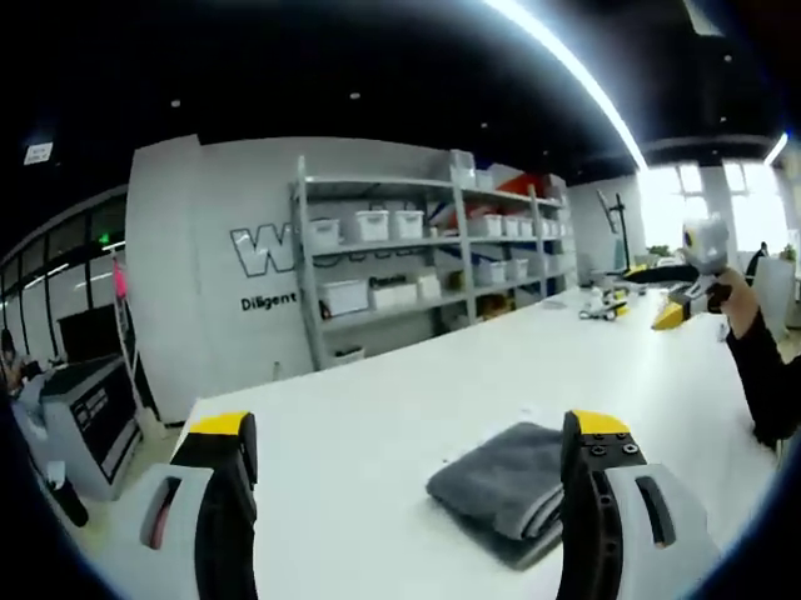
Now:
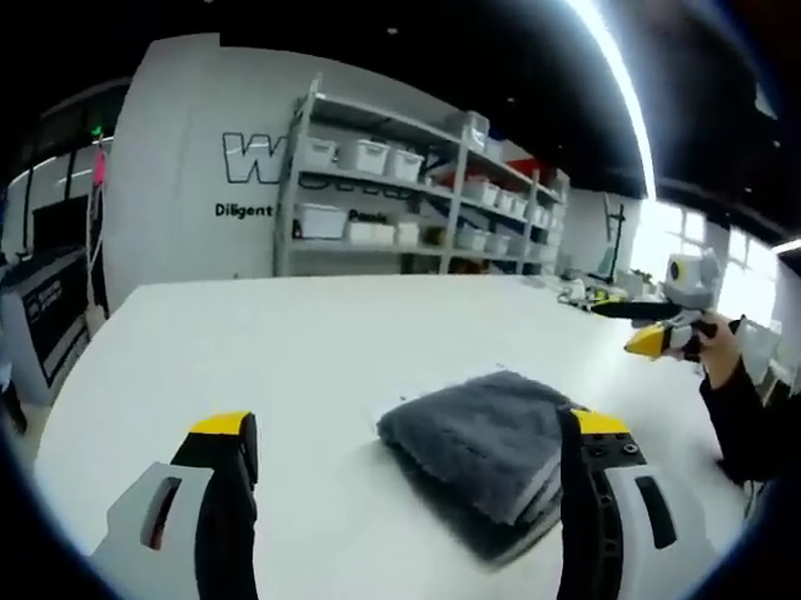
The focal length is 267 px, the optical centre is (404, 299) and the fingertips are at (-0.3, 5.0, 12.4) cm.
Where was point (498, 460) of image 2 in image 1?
[506, 497]
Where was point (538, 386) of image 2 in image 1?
[545, 432]
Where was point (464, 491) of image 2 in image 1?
[488, 521]
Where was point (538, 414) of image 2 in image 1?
[542, 454]
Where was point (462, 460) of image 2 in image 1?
[483, 501]
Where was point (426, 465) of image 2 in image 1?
[460, 508]
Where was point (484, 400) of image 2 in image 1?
[501, 453]
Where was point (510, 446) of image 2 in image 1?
[517, 484]
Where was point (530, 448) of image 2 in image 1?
[532, 482]
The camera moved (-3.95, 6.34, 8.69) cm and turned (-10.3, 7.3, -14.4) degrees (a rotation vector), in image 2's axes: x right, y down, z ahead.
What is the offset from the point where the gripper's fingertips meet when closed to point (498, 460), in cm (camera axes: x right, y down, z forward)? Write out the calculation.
In image 1: (506, 497)
Lens distortion: large, but it mostly cancels out here
Corrected for the turn = (506, 497) rotated by (10.3, -7.3, 14.4) degrees = (421, 439)
Parallax in x = 421 - 498 = -77 px
Pixels from centre = 421 - 404 = 17 px
Depth = (focal length * move right - pixels from centre * move ahead) / parallax = (267 * (-3.95) - 17 * 8.69) / (-77) = (-1054.65 - 147.73) / (-77) = -1202.38 / (-77) = 15.6 cm
Right of the camera ≈ 6.7 cm
Down from the camera ≈ 11.5 cm
From the fingertips = (right, down, depth) - fingertips = (6.7, 11.5, 15.6) - (-0.3, 5.0, 12.4) = (7.0, 6.5, 3.2) cm
Between the fingers? no
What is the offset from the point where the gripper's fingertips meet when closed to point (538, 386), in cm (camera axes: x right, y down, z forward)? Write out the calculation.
In image 1: (545, 432)
Lens distortion: too large to triangulate
Depth ≈ 26.5 cm
Right of the camera ≈ 15.3 cm
Down from the camera ≈ 10.0 cm
From the fingertips = (right, down, depth) - fingertips = (15.3, 10.0, 26.5) - (-0.3, 5.0, 12.4) = (15.6, 5.0, 14.1) cm
Between the fingers? no
